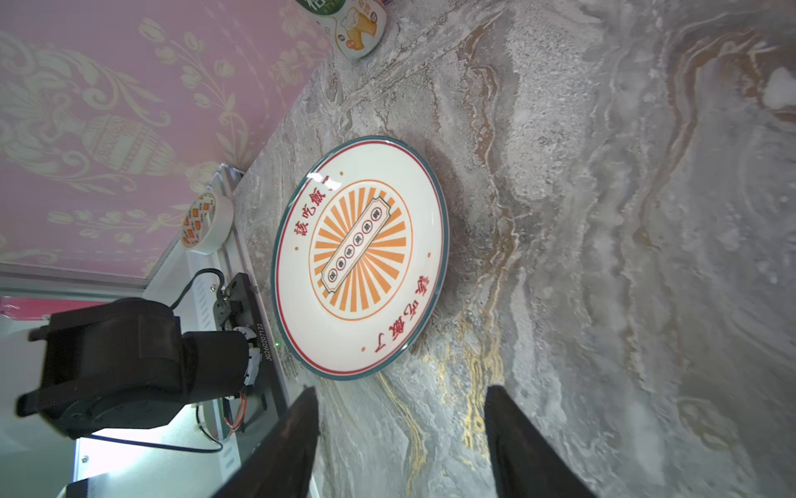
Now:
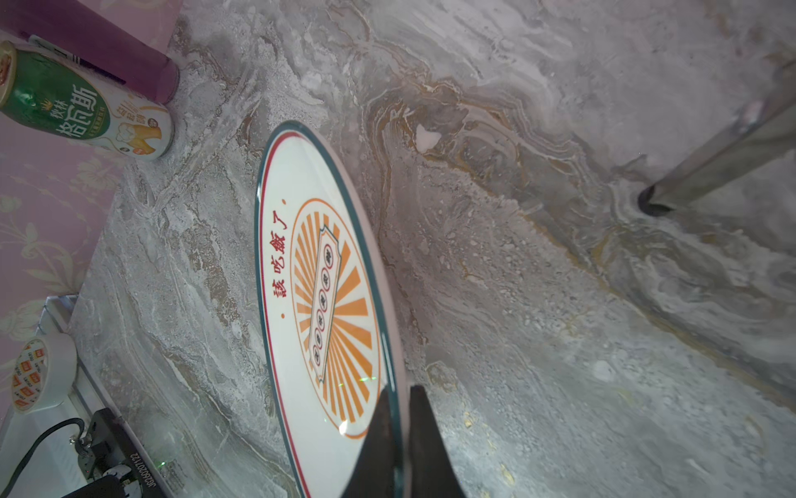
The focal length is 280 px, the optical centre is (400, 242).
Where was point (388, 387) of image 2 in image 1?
moved
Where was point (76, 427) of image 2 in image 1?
[217, 278]
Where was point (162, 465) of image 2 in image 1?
[280, 345]
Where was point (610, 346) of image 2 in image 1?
out of view
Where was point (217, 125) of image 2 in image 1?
[435, 34]
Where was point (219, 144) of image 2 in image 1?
[432, 54]
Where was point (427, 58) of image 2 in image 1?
out of view
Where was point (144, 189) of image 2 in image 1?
[335, 87]
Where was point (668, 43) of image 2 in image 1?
out of view
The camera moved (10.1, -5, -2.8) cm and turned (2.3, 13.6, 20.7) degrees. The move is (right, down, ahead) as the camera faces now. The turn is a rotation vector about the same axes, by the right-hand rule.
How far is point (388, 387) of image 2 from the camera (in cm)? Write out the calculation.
Match in image 1: it moved, so can't triangulate
Depth by eye ≈ 7.7 cm
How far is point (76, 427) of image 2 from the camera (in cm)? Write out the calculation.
Match in image 1: (217, 278)
Lens distortion: small, but non-square pixels can throw off triangulation
Depth by eye ≈ 34.7 cm
